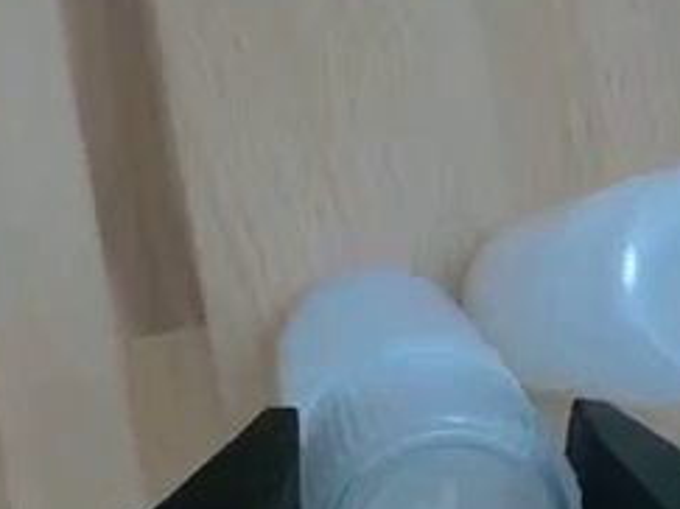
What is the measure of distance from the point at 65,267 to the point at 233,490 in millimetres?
238

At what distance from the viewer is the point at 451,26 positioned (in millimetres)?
178

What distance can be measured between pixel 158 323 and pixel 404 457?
0.22 metres

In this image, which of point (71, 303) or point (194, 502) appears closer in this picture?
point (194, 502)

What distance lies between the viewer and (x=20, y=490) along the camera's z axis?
29.3 cm

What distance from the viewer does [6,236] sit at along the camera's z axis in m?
0.30

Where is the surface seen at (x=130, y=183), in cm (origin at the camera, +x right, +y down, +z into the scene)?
(-7.2, -2.4, 31.1)

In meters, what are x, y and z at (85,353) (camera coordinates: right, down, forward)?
(-0.085, 0.033, 0.301)

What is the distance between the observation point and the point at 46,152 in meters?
0.31

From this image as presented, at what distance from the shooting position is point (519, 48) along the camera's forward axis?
0.18m

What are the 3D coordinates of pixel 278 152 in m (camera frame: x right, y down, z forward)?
(-0.011, -0.019, 0.169)

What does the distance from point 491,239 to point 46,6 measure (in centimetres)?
20.8

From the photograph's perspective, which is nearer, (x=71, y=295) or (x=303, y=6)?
(x=303, y=6)

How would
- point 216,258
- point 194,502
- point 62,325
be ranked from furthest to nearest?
point 62,325, point 216,258, point 194,502

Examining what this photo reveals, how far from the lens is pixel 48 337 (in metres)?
0.30

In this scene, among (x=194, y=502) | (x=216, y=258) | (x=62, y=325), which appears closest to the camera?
(x=194, y=502)

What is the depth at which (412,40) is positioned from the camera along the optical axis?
17.6cm

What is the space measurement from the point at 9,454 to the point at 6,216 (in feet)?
0.26

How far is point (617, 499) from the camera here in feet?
0.28

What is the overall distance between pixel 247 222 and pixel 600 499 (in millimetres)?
94

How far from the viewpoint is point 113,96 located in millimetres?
313

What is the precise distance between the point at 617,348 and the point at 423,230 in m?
0.06
